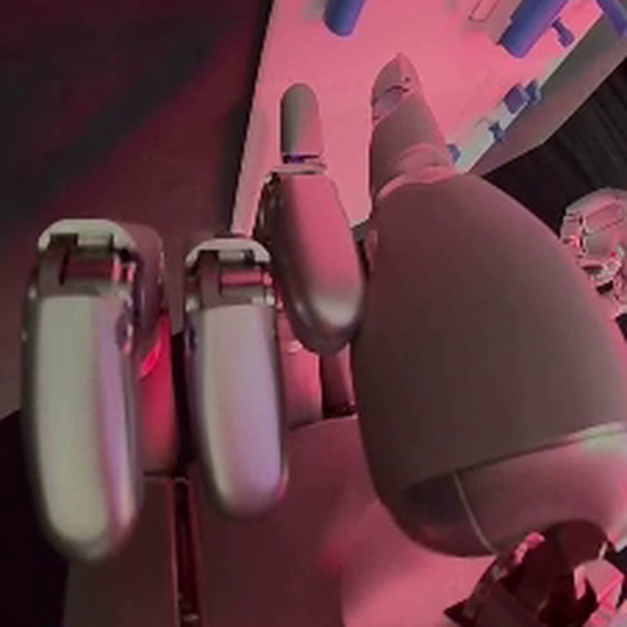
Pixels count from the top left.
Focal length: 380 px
Question: Which object has the greater depth, the spot at (56, 145) or the spot at (101, 165)?
a) the spot at (56, 145)
b) the spot at (101, 165)
Answer: b)

Question: Find the depth of the spot at (54, 9).
a) 0.184 m
b) 0.087 m
Answer: b)

Question: Out of the spot at (239, 220) and the spot at (70, 151), which one is the farther away?
a) the spot at (70, 151)
b) the spot at (239, 220)
Answer: b)

Question: Compute the depth of the spot at (145, 79) in camera coordinates.
a) 0.356 m
b) 0.214 m
c) 0.129 m
d) 0.078 m
Answer: c)

Question: From this vantage point, how far off is the spot at (345, 12)?
a) 0.032 m
b) 0.063 m
c) 0.016 m
d) 0.122 m
Answer: d)

